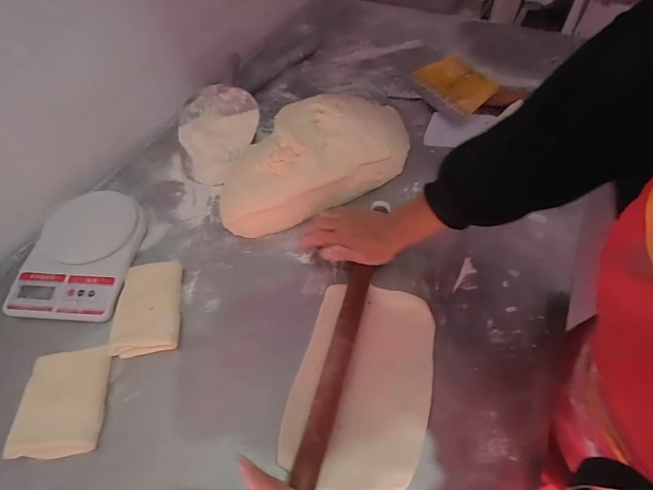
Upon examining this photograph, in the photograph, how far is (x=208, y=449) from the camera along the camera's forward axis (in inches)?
15.63

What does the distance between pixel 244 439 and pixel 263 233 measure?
29.4 centimetres

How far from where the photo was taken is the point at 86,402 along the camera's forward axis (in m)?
0.410

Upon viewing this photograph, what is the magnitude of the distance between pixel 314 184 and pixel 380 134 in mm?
157

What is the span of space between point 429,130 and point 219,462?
64.8 cm

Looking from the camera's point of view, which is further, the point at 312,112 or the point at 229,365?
the point at 312,112

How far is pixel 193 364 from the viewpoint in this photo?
1.497 feet

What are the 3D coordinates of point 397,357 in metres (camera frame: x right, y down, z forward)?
(0.092, 0.144, 0.450)

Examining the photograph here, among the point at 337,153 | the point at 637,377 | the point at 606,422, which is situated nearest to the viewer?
the point at 637,377

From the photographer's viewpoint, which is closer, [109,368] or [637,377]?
[637,377]

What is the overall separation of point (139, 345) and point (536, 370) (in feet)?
1.654

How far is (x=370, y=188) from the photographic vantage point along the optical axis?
1.999ft

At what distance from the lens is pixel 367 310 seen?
0.486 metres

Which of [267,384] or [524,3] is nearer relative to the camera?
[267,384]

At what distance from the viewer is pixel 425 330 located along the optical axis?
0.462 metres

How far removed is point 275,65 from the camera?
86.6 centimetres

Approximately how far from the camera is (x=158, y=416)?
41.7 cm

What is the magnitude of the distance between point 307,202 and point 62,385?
398mm

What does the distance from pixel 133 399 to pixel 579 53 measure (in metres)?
0.592

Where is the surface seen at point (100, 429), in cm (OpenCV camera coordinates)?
(-26.4, 21.5, 40.5)

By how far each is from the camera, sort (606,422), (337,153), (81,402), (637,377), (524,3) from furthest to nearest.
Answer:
(524,3) → (337,153) → (81,402) → (606,422) → (637,377)

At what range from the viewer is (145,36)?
721mm

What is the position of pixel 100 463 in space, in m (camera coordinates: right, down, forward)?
(-0.254, 0.245, 0.389)
